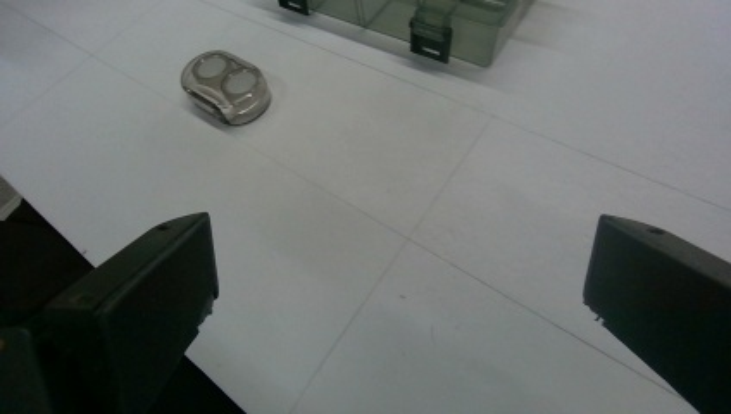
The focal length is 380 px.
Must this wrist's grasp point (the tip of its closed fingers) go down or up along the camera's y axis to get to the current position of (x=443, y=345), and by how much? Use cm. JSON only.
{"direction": "down", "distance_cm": 5.6}

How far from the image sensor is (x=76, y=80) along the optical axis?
29.2cm

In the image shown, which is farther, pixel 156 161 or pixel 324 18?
pixel 324 18

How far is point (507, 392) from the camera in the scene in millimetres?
158

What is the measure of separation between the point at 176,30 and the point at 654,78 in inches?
13.50

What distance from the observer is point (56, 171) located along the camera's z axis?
0.249 m

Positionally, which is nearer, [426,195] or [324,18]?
[426,195]

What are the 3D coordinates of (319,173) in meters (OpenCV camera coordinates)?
(-0.026, -0.019, 0.220)

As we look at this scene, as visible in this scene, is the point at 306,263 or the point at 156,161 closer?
the point at 306,263

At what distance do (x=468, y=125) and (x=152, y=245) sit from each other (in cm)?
19.0

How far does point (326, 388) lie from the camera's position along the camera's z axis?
167 mm

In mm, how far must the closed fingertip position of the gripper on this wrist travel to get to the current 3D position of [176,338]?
63

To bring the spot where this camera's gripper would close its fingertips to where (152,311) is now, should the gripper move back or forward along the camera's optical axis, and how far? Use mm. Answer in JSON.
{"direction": "back", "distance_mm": 47}

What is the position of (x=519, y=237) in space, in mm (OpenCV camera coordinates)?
(78, 15, 187)

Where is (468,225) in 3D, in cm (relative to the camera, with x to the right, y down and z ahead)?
(5.3, 1.0, 19.4)

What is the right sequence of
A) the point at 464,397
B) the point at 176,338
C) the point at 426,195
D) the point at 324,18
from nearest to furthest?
the point at 176,338
the point at 464,397
the point at 426,195
the point at 324,18

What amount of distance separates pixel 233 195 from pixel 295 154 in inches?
1.74

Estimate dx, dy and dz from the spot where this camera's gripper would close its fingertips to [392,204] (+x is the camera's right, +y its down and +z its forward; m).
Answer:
(0.006, -0.008, 0.092)

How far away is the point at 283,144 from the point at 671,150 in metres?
0.217

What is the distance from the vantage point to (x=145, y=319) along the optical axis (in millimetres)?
63

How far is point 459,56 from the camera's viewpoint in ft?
0.785

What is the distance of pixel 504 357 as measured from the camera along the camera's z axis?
0.537ft

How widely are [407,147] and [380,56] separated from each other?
0.262ft

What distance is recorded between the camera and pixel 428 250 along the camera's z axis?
7.49 inches

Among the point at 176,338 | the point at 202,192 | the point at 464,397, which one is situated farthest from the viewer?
the point at 202,192

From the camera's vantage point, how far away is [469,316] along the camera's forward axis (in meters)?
0.173

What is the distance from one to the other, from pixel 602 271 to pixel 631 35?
0.228 metres
